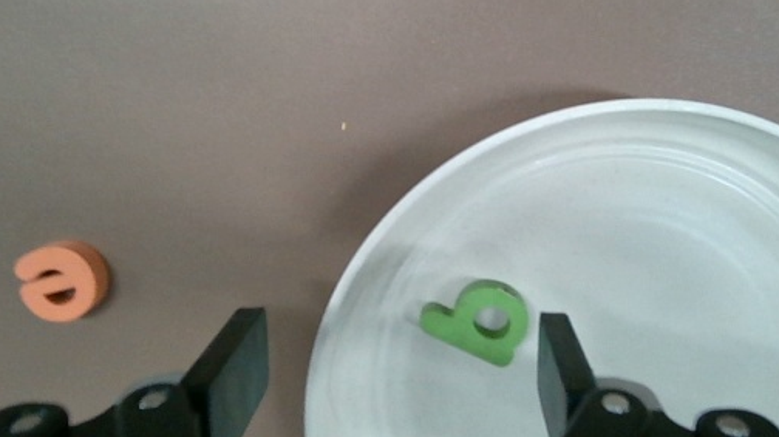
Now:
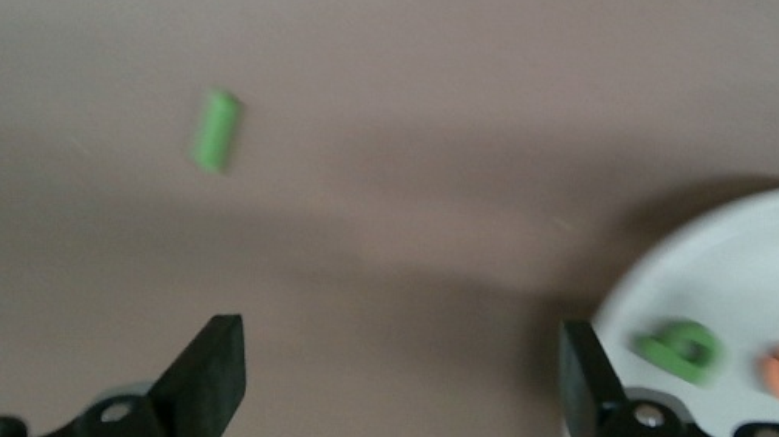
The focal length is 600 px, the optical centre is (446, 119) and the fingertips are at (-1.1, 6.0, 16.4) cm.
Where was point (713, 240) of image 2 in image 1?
[510, 171]
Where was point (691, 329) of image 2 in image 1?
[489, 291]
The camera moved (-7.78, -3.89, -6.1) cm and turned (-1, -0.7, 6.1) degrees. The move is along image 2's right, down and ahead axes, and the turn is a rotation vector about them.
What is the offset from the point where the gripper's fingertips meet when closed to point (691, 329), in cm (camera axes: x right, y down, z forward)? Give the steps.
In image 1: (489, 291)
Lens distortion: small
Corrected for the turn = (489, 291) rotated by (1, 0.7, -6.1) degrees = (514, 274)
Parallax in x = 514 - 691 = -177 px
Pixels from centre = 514 - 446 = 68 px
Depth = (focal length × move right - pixels from centre × move ahead) / parallax = (600 × (-7.78) - 68 × (-6.1)) / (-177) = (-4668 - (-414.8)) / (-177) = -4253.2 / (-177) = 24.0 cm
Right of the camera ≈ 10.0 cm
Down from the camera ≈ 8.5 cm
From the fingertips = (right, down, depth) - fingertips = (10.0, 8.5, 24.0) - (-1.1, 6.0, 16.4) = (11.1, 2.5, 7.6) cm
If I closed now, would that point be between the fingertips? no
